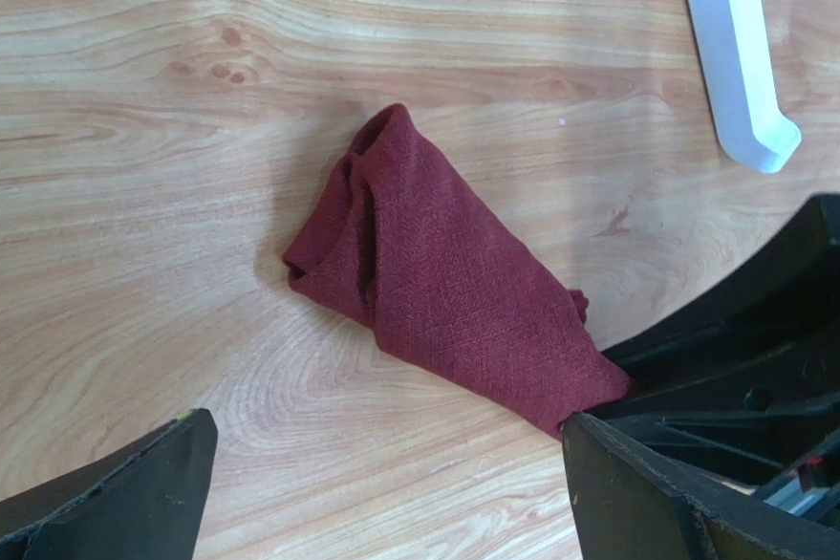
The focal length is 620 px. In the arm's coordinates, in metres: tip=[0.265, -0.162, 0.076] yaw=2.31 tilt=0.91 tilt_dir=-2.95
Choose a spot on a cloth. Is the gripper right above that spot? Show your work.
Cloth: pixel (402, 256)
Where the gripper would land: (272, 382)
Offset right in the image ≈ 0.035 m
Offset up in the image ≈ 0.041 m
Image right, in the arm's axes = (cos(yaw), sin(yaw)) = (cos(2.31), sin(2.31)) = (-0.674, 0.739)
Image up, in the arm's axes = (-sin(yaw), cos(yaw)) = (-0.739, -0.674)
Move = offset right * image right + offset up * image up = 0.035 * (-0.674, 0.739) + 0.041 * (-0.739, -0.674) = (-0.054, -0.002) m
Target = tip + move = (0.265, -0.162) + (-0.054, -0.002) = (0.211, -0.164) m
Distance to move = sqrt((-0.054)^2 + (-0.002)^2) = 0.054 m
Lined up (within 0.02 m)? 0.054 >= 0.02, so no
